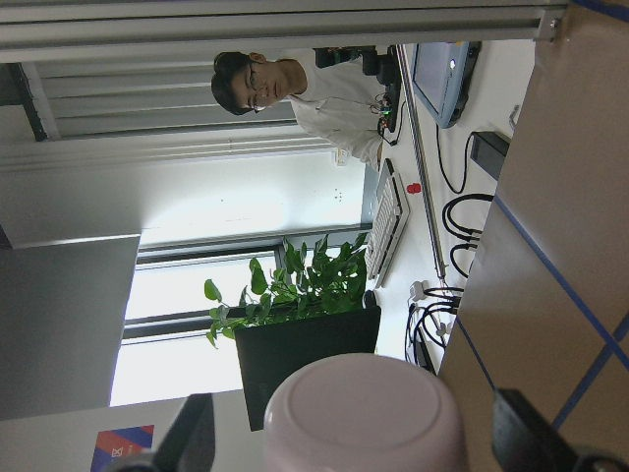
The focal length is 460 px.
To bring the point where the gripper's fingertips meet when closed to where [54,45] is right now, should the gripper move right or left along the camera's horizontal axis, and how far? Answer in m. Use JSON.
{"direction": "left", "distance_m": 0.229}

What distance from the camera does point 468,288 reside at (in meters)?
0.698

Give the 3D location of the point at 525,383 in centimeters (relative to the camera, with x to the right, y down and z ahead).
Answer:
(26.0, 18.3, 56.9)

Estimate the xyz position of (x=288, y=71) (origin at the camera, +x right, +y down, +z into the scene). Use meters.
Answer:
(-0.091, -0.536, 1.487)

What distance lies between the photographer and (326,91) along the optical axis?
1514 millimetres

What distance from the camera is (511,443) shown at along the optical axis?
13.1 cm

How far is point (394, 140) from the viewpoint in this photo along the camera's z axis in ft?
3.931

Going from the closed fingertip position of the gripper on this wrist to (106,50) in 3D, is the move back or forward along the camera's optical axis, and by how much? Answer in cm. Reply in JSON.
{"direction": "forward", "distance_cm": 22.2}

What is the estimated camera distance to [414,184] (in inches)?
41.10

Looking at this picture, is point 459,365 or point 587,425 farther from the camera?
point 459,365

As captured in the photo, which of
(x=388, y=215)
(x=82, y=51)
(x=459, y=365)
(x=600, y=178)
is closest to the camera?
(x=82, y=51)

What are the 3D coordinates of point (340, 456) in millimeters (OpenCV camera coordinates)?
(6, 52, 108)

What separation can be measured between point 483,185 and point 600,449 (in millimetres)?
437

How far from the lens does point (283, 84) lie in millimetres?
1482

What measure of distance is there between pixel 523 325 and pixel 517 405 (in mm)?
476

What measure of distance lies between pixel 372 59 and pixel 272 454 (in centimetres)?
112.0

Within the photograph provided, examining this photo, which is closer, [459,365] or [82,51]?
[82,51]

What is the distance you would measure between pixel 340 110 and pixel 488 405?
44.47 inches

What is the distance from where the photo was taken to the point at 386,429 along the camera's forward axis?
4.50 inches

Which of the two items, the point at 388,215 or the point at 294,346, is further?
the point at 388,215

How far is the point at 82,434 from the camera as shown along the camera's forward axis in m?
2.507

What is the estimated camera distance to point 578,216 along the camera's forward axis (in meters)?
0.447

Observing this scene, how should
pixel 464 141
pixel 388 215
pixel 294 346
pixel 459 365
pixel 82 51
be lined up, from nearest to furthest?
pixel 82 51 < pixel 459 365 < pixel 464 141 < pixel 294 346 < pixel 388 215

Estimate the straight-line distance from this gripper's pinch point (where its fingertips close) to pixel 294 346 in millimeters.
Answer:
867

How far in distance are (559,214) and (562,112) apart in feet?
0.338

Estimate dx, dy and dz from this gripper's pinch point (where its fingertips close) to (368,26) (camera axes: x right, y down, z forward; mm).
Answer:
(34, -245, 248)

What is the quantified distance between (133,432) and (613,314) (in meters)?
2.661
